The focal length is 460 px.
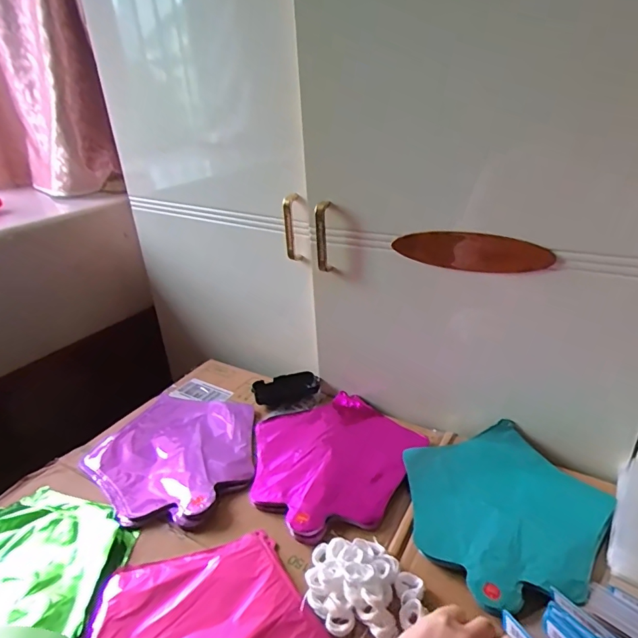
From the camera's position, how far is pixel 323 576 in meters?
0.474

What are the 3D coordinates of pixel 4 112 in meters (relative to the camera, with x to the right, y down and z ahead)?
(-1.071, -0.702, 1.575)

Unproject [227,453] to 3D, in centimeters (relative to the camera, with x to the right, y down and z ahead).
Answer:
(-13.0, 19.1, 65.8)

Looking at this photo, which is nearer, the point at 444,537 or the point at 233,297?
the point at 444,537

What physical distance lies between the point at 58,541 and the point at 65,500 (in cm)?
8.1

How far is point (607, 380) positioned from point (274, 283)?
0.865m

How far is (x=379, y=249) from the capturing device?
0.657 meters

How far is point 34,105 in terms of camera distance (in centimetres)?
134.5

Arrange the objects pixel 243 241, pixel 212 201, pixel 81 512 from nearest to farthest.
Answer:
pixel 81 512
pixel 243 241
pixel 212 201

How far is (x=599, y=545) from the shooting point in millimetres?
499

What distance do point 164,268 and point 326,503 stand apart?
724mm

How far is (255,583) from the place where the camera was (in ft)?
1.580

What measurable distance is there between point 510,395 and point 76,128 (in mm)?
1226

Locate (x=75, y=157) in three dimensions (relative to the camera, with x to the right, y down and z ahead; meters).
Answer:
(-0.625, -0.415, 1.190)

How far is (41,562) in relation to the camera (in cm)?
52.7

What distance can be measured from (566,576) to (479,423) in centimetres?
23.7

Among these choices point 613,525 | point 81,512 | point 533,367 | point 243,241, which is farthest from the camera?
point 243,241

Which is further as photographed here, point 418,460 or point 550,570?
point 418,460

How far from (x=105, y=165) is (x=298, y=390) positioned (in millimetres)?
806

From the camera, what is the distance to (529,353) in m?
0.646

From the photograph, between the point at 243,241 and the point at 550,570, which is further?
the point at 243,241

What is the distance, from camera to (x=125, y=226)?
114.7 cm

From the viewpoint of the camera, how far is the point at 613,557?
47.5cm
